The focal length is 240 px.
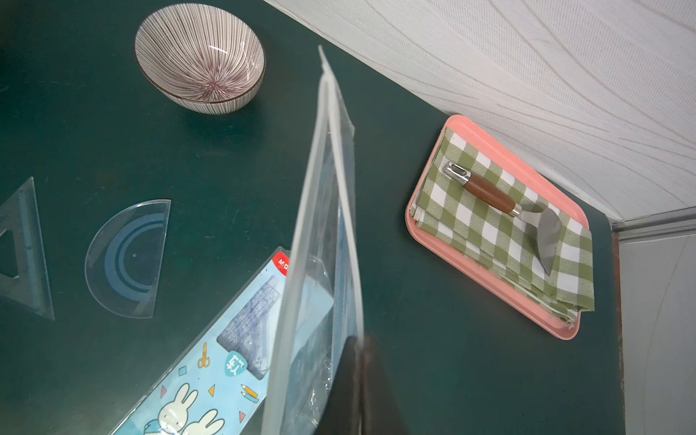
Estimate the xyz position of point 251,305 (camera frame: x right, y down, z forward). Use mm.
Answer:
(-107, 88, 246)

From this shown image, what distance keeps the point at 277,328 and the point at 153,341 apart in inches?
4.24

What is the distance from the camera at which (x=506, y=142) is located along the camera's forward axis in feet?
1.46

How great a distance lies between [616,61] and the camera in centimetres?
29.6

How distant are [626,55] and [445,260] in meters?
0.31

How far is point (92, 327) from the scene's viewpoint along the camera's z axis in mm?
210

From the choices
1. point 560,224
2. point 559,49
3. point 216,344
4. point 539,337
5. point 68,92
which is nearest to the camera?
point 216,344

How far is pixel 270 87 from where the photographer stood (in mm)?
325

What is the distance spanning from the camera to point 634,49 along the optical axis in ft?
0.92

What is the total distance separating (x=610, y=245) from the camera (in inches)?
18.35

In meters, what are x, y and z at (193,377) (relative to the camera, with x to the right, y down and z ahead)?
(-0.146, 0.138, 0.218)

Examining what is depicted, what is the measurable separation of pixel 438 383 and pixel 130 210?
37.6cm

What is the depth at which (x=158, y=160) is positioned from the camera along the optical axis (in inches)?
10.24

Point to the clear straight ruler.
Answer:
(341, 264)

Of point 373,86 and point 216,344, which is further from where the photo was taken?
point 373,86

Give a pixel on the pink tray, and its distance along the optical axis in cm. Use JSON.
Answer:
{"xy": [463, 122], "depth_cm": 40.0}

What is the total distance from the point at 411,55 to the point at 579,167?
0.35m

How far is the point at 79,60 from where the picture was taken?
0.26 m

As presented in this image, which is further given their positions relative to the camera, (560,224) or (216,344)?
(560,224)
